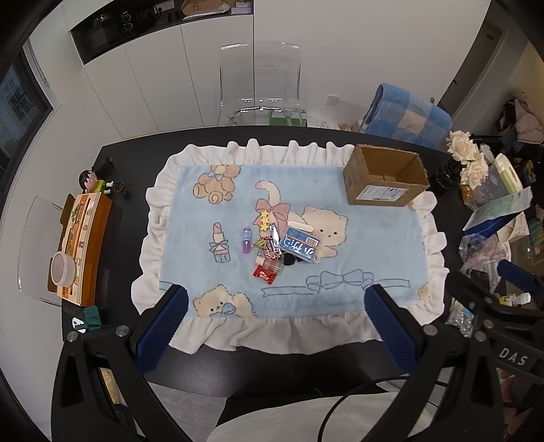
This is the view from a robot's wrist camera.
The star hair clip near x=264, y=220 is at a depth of 458 millimeters.
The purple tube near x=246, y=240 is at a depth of 437 millimeters.
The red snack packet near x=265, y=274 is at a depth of 411 millimeters.
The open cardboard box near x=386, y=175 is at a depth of 520 millimeters.
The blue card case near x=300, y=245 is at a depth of 409 millimeters.
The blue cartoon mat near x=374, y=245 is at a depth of 454 millimeters.
